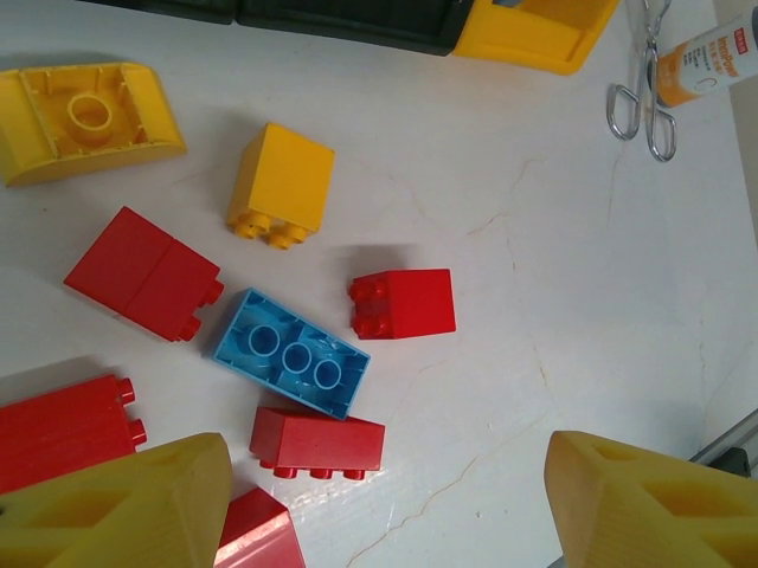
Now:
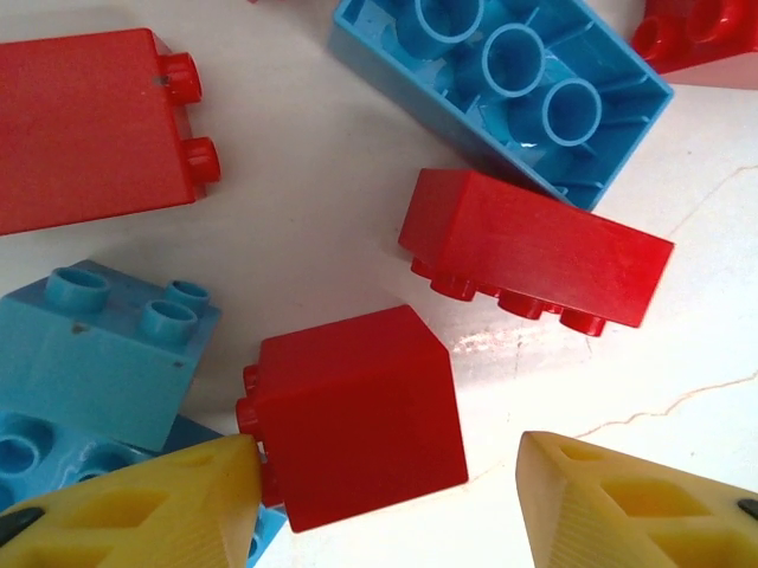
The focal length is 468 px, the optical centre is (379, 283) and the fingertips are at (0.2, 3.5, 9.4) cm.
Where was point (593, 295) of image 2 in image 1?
[354, 459]
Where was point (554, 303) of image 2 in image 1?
[337, 468]
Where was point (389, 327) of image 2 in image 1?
[251, 503]
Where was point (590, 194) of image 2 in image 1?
[344, 409]
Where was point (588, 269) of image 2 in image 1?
[348, 447]
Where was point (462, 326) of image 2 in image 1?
[294, 491]
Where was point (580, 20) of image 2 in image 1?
[323, 334]
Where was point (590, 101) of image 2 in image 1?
[335, 367]
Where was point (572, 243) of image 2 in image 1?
[338, 437]
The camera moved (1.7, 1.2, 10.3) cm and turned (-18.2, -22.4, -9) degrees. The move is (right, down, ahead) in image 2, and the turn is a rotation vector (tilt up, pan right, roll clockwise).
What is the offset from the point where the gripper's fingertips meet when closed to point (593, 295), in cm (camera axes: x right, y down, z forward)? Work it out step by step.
Match in image 1: (354, 459)
Lens distortion: too large to triangulate
Estimated depth: about 9.3 cm
Right of the camera = (x - centre x) * depth / focal length = (593 - 379) * 9.3 / 468 = 4.3 cm
Down from the camera = (y - centre y) * depth / focal length = (295 - 283) * 9.3 / 468 = 0.2 cm
From the fingertips = (right, down, depth) - fingertips = (4.3, 0.2, 9.3) - (0.2, 3.5, 9.4) = (4.1, -3.3, -0.1) cm
Between the fingers? no
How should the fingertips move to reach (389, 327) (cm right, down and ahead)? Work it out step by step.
Match in image 1: (251, 503)
Lens distortion: small, but the parallax is too slight for a reliable depth
Estimated depth: about 10.8 cm
Right of the camera = (x - centre x) * depth / focal length = (389 - 379) * 10.8 / 468 = 0.2 cm
Down from the camera = (y - centre y) * depth / focal length = (327 - 283) * 10.8 / 468 = 1.0 cm
From the fingertips = (right, down, depth) - fingertips = (0.2, 1.0, 10.8) - (0.2, 3.5, 9.4) = (0.0, -2.5, 1.4) cm
Between the fingers? no
